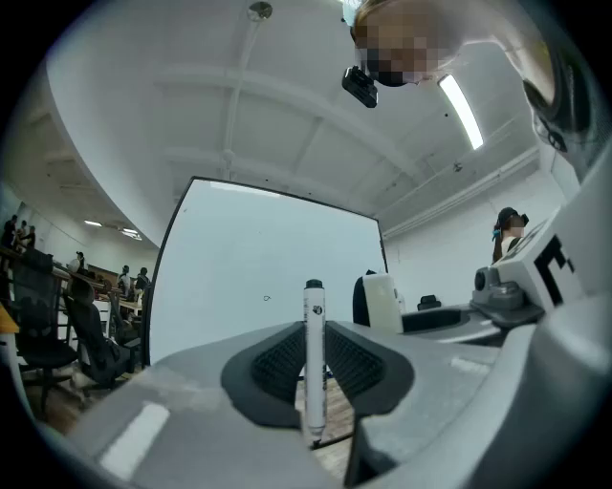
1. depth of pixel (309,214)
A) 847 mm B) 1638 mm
A
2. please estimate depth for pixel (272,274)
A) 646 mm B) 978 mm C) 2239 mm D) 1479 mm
A
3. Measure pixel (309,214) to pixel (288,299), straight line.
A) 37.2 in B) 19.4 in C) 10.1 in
B
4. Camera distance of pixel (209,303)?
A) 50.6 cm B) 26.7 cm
A
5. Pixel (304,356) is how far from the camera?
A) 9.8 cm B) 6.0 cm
A
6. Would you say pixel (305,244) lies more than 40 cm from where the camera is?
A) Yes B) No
A
